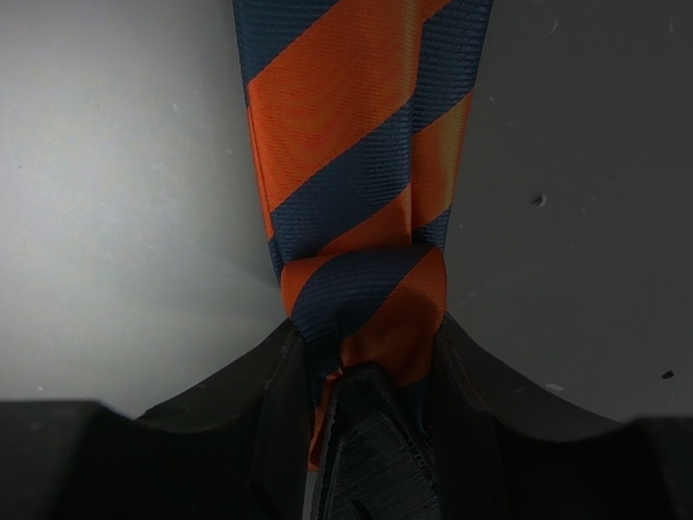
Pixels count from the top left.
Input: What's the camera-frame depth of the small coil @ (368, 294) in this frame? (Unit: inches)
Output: Approx. 4.5 inches.
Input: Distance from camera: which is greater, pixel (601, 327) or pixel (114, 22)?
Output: Pixel (601, 327).
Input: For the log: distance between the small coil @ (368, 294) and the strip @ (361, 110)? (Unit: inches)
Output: Approx. 1.6 inches.
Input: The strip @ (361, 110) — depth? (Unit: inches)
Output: Approx. 3.9 inches.
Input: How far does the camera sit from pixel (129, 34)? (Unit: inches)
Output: Approx. 3.9 inches.
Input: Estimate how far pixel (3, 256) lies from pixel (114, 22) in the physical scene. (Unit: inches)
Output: Approx. 2.9 inches.
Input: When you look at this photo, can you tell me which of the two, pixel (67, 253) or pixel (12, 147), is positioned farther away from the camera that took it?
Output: Pixel (67, 253).
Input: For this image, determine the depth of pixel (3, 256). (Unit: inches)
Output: Approx. 5.3 inches.
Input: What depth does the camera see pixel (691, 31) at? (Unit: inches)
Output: Approx. 4.1 inches.
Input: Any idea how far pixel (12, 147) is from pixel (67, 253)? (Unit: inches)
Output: Approx. 1.2 inches.
